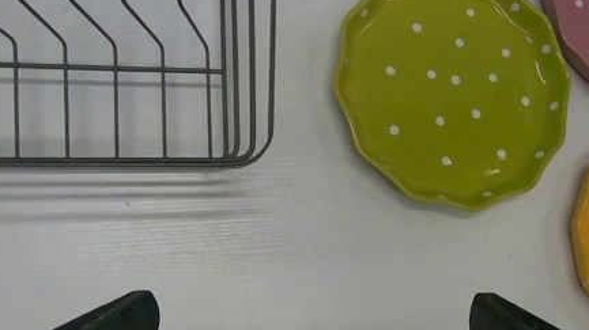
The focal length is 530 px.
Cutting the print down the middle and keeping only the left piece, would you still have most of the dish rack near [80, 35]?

yes

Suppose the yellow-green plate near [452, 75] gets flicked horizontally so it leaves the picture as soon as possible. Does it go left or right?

right

